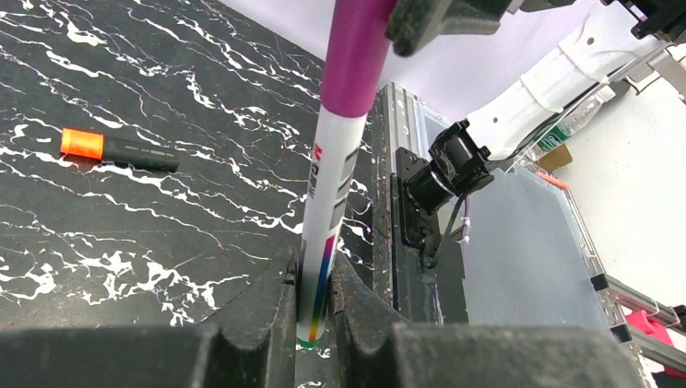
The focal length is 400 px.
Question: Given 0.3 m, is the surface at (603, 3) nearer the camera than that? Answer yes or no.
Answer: no

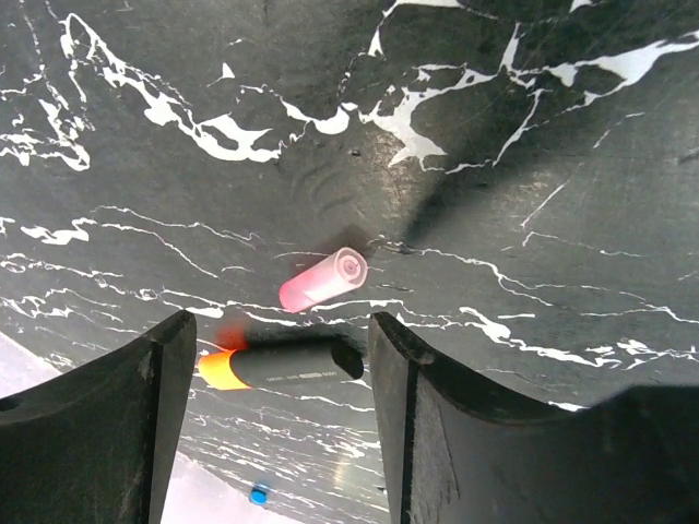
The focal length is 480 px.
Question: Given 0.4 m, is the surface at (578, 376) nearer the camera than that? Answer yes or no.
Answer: yes

